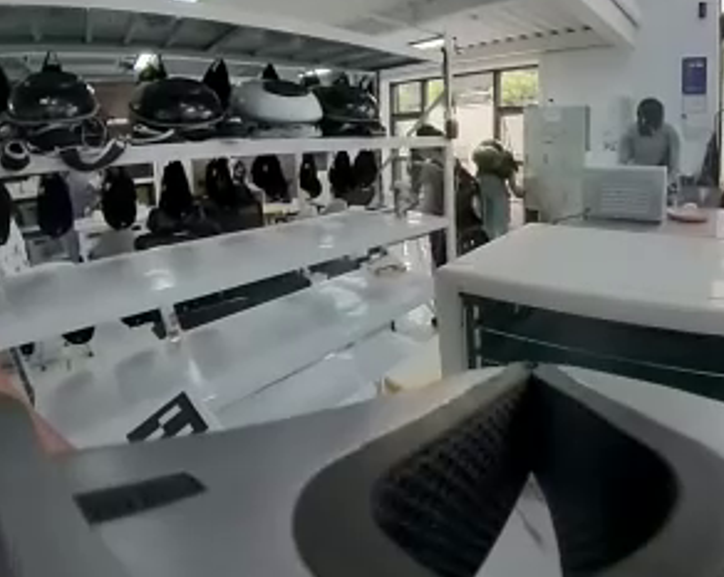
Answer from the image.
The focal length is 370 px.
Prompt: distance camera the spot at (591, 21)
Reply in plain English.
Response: I'd estimate 255 cm.

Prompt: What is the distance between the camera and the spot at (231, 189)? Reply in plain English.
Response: I'd say 194 cm.

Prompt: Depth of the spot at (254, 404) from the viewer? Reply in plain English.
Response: Close to 202 cm.

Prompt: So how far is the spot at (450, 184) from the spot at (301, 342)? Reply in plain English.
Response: Looks like 104 cm.

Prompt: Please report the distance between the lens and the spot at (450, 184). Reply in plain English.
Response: Roughly 187 cm.

